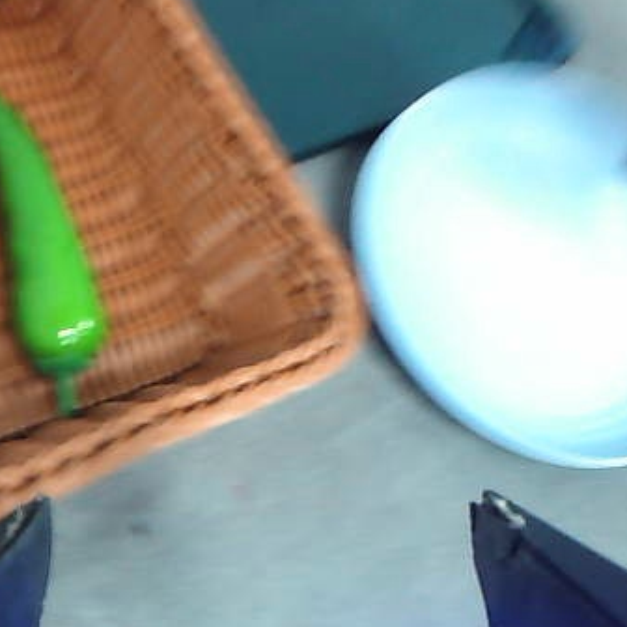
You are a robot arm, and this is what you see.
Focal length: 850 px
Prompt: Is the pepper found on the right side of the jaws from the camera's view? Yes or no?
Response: No

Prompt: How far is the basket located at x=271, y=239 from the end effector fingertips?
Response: Approximately 0.206 meters

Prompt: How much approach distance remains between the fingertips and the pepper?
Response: Approximately 0.192 meters

